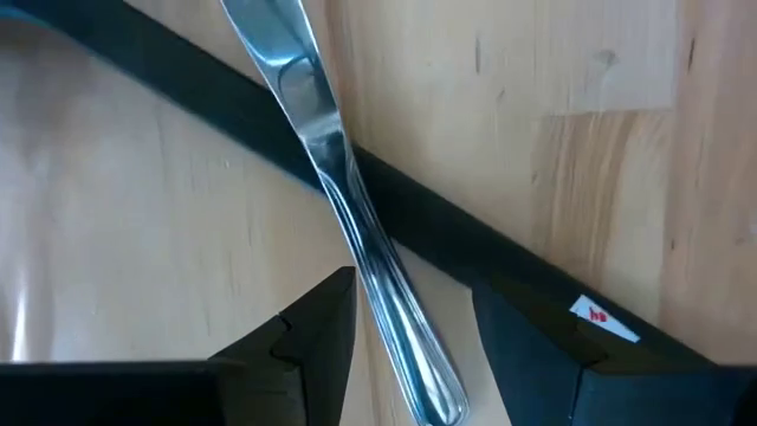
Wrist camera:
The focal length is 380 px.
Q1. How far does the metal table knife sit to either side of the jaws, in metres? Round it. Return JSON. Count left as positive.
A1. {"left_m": 0.04}

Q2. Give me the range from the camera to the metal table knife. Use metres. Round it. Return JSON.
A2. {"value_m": 0.11}

